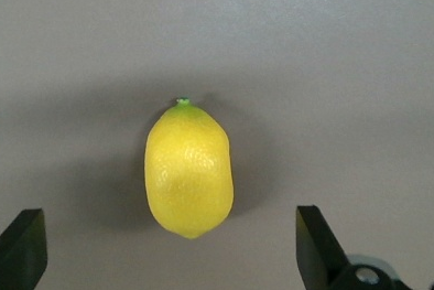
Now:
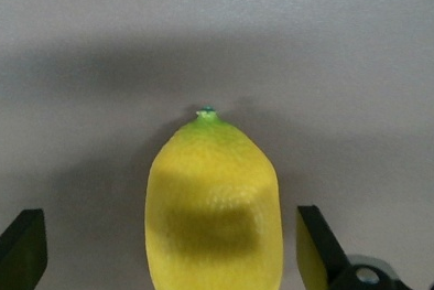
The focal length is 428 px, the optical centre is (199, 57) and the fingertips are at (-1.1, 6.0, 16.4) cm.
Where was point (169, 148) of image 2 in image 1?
[158, 122]
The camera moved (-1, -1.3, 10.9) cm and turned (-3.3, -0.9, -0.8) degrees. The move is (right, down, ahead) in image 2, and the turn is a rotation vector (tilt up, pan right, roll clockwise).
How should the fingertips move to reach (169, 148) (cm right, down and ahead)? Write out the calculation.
In image 1: (158, 122)
Lens distortion: small
Corrected for the turn = (158, 122) rotated by (3.3, 0.9, 0.8) degrees = (164, 96)
Disparity in y = 96 - 148 = -52 px
Pixels from centre = 96 - 57 = 39 px
Depth = (focal length * move down - pixels from centre * move ahead) / disparity = (428 * (-1.3) - 39 * 10.9) / (-52) = (-556.4 - 425.1) / (-52) = -981.5 / (-52) = 18.9 cm
Right of the camera = (x - centre x) * depth / focal length = (169 - 199) * 18.9 / 428 = -1.3 cm
Down from the camera = (y - centre y) * depth / focal length = (148 - 57) * 18.9 / 428 = 4.0 cm
From the fingertips = (right, down, depth) - fingertips = (-1.3, 4.0, 18.9) - (-1.1, 6.0, 16.4) = (-0.2, -2.0, 2.5) cm
If I closed now, would that point be between the fingertips? no
